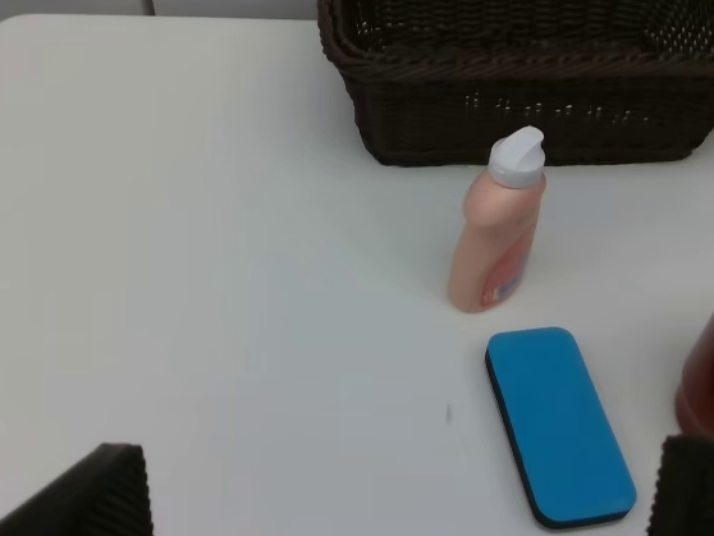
[request] Which object lies further away from the lens, the spot at pixel (197, 137) or the spot at pixel (468, 514)?
[reply] spot at pixel (197, 137)
[request] need distance the spot at pixel (17, 379) to the pink bottle @ (494, 238)
[centimeters]
[reply] 26.7
[request] closer to camera: the pink bottle @ (494, 238) or the spot at pixel (443, 160)?
[reply] pink bottle @ (494, 238)
[request] Calculate the distance from the spot at pixel (197, 137) to the spot at pixel (453, 367). [centimeters]
[reply] 25.3
[request] Please report the distance between the lens and the spot at pixel (344, 315). [centimeters]
[reply] 46.1
[request] how far away is the spot at pixel (17, 379) from the camera in this shot
[centimeters]
[reply] 42.5
[request] How far back from the lens is the spot at pixel (453, 367) (centimeters)?
[reply] 43.9
[request] distance camera the spot at pixel (479, 132)
[centimeters]
[reply] 51.3
